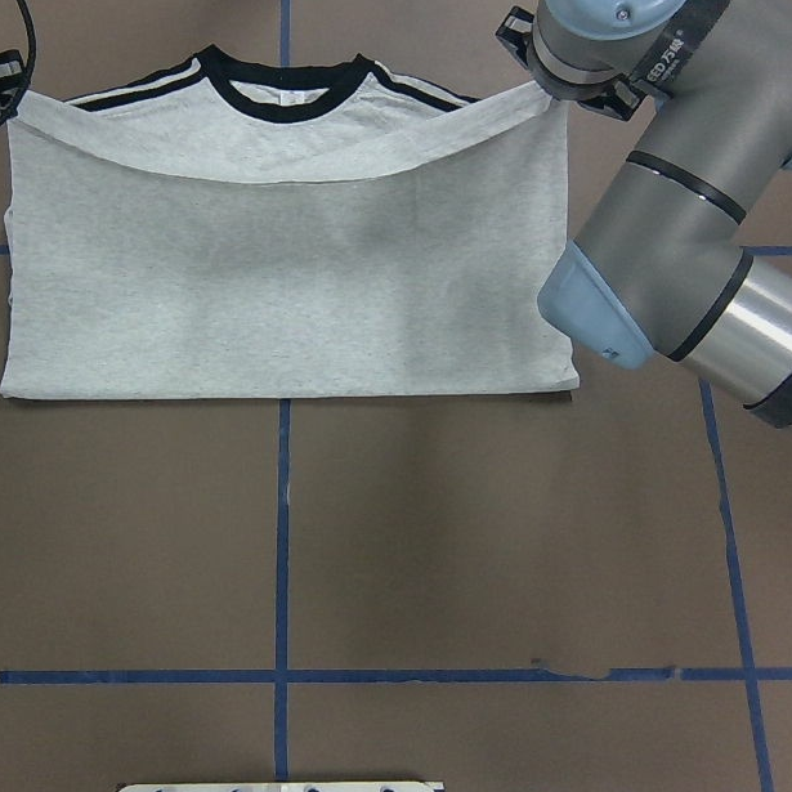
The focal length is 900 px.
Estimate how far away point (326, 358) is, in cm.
85.7
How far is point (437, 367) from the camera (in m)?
0.846
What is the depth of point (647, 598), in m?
0.786
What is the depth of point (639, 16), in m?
0.475
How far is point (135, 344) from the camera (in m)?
0.855
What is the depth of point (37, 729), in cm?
74.0
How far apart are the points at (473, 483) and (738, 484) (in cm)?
24.2
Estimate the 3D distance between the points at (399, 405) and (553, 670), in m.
0.265
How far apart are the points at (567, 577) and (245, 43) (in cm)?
64.3
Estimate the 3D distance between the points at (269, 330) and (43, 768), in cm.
42.2
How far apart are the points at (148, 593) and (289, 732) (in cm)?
16.6
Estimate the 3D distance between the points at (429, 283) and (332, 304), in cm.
9.6
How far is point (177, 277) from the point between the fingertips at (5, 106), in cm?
21.8
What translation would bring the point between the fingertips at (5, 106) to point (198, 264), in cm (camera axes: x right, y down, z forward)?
15.2, 12.4, 11.1
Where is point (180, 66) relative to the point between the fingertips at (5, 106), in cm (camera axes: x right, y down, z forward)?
12.2, -10.0, 20.3
